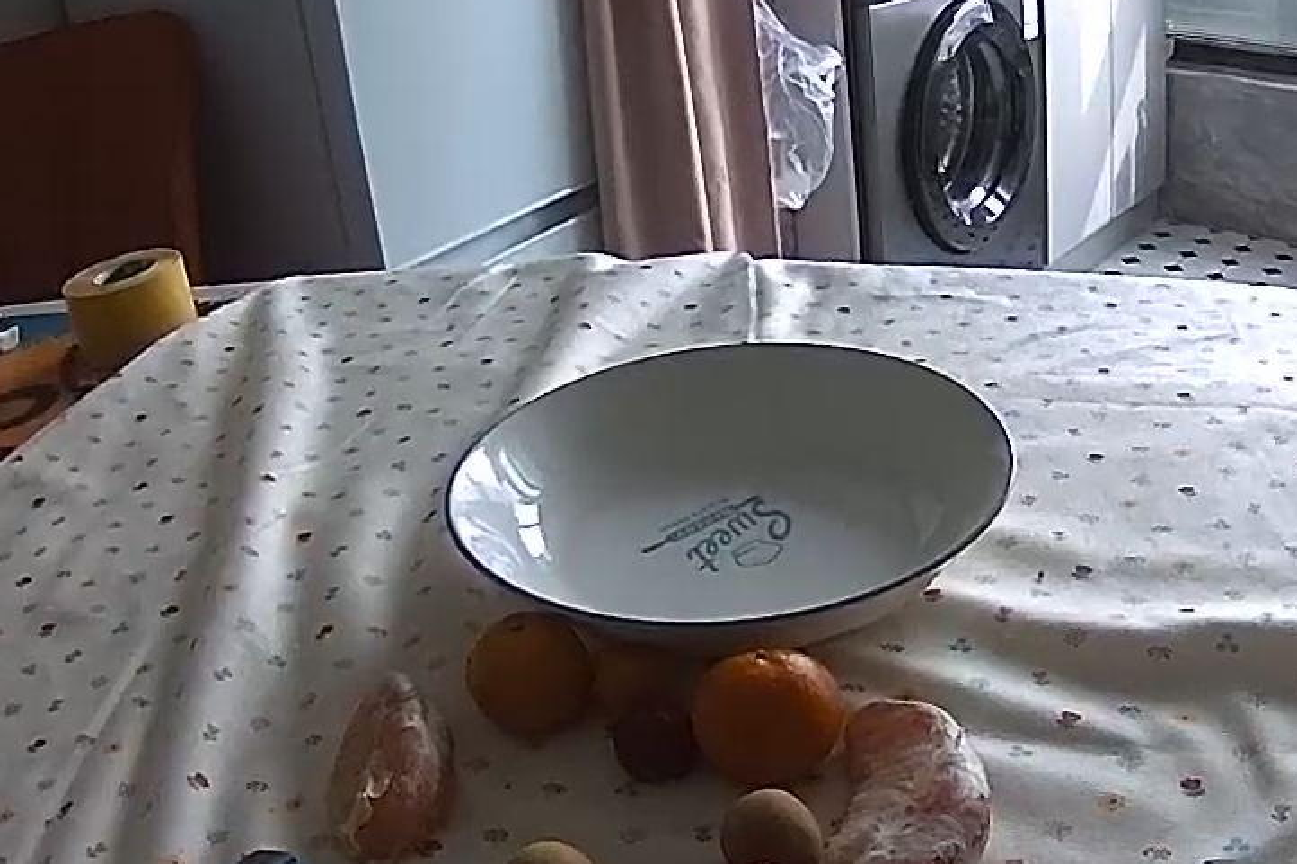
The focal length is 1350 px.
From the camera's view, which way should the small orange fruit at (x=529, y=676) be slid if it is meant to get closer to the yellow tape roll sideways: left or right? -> Left
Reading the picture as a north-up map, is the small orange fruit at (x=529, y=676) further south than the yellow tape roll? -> Yes
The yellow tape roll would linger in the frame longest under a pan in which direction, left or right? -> Left
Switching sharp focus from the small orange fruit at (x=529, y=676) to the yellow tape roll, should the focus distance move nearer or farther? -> Farther
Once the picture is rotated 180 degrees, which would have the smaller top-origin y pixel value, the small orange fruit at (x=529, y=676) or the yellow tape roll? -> The small orange fruit
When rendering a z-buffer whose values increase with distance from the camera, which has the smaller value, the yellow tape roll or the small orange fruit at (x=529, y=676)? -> The small orange fruit
